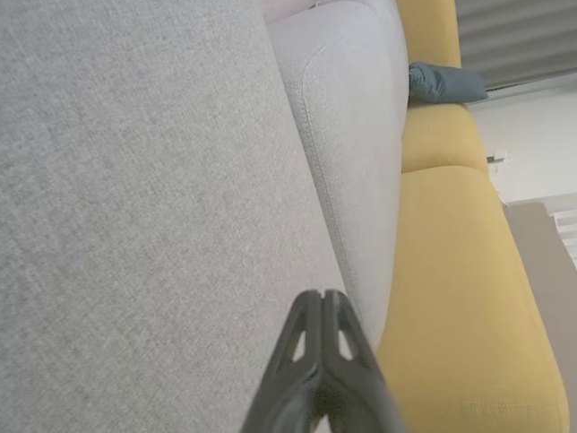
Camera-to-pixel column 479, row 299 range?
approximately 937 millimetres
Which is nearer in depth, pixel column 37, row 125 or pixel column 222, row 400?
pixel column 37, row 125
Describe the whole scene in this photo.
A large expanse of light grey upholstery fills the left and middle of the view, with yellow padded sections along the right. A dark grey-green pillow-like item rests near the top right, close to a pale wall. Dark gripper fingers reach in from the bottom.
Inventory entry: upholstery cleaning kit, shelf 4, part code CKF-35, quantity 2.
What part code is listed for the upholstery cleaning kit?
The part code listed is CKF-35.
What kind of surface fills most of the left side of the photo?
Light grey fabric upholstery
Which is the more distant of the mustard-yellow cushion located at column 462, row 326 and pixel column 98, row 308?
the mustard-yellow cushion located at column 462, row 326
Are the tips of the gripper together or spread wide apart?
The gripper's tips are together.
